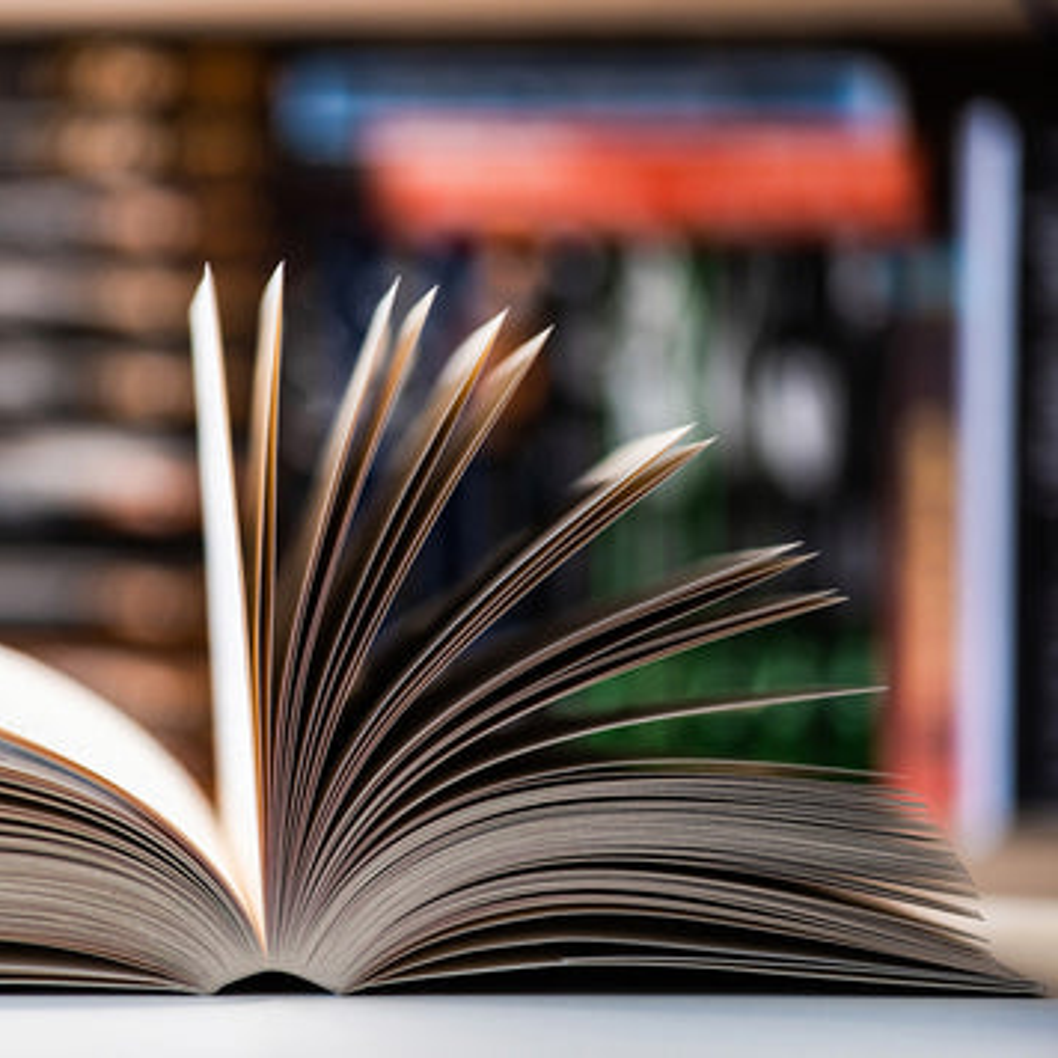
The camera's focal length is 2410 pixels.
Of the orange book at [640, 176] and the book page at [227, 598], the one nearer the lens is the book page.
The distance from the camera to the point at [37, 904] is 423 mm.
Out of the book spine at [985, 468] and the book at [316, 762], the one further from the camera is the book spine.
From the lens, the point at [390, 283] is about 745 mm away.
